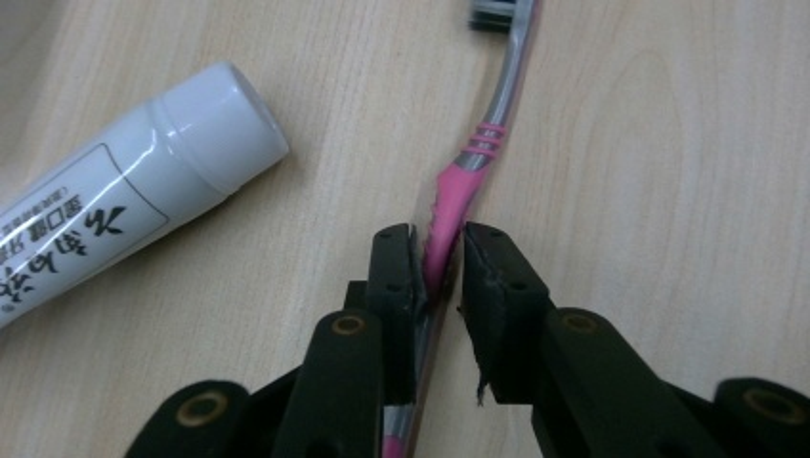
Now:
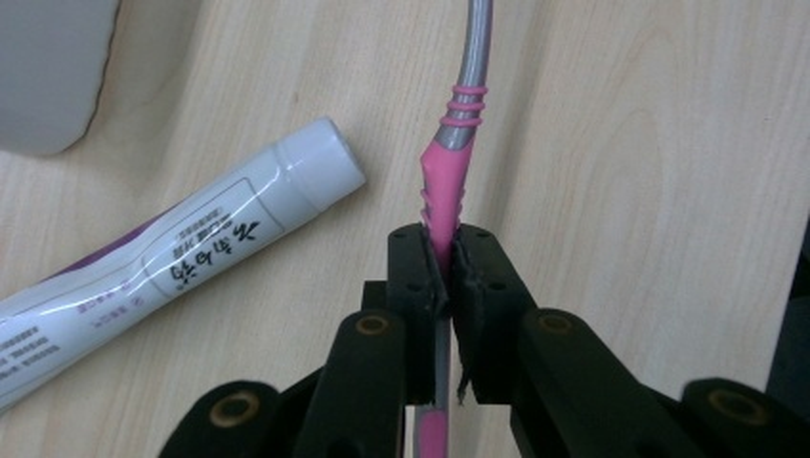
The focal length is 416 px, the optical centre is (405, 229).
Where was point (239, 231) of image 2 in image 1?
[95, 222]
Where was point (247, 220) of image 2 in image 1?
[106, 205]
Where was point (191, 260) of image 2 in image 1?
[22, 266]
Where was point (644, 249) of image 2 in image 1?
[666, 230]
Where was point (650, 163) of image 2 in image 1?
[665, 118]
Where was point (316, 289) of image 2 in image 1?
[229, 303]
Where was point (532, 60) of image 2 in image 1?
out of view
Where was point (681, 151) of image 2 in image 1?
[703, 102]
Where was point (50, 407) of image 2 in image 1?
out of view
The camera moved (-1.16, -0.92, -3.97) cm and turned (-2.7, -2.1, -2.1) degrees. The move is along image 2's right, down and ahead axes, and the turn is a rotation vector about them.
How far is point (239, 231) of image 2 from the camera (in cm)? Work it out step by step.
In image 1: (95, 222)
Lens distortion: small
Corrected for the turn = (95, 222) rotated by (2.7, 2.1, 2.1) degrees = (118, 192)
Parallax in x = 118 − 239 = -121 px
Pixels from centre = 118 − 405 = -287 px
Depth = (focal length × move right − pixels from centre × move ahead) / parallax = (416 × (-1.16) − (-287) × (-3.97)) / (-121) = (-482.56 − 1139.39) / (-121) = -1621.95 / (-121) = 13.4 cm
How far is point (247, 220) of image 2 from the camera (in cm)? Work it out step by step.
In image 1: (106, 205)
Lens distortion: small
Corrected for the turn = (106, 205) rotated by (2.7, 2.1, 2.1) degrees = (129, 176)
Parallax in x = 129 − 247 = -118 px
Pixels from centre = 129 − 405 = -276 px
Depth = (focal length × move right − pixels from centre × move ahead) / parallax = (416 × (-1.16) − (-276) × (-3.97)) / (-118) = (-482.56 − 1095.72) / (-118) = -1578.28 / (-118) = 13.4 cm
